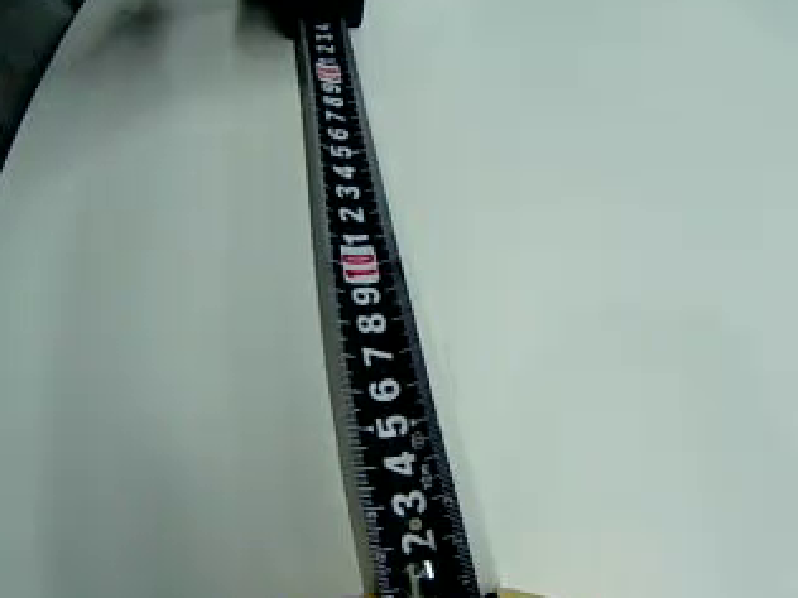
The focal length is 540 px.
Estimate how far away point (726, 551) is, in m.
0.126
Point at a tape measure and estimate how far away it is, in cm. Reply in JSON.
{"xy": [390, 437], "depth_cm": 13.5}
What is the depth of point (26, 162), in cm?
20.0
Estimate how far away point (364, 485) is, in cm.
12.9
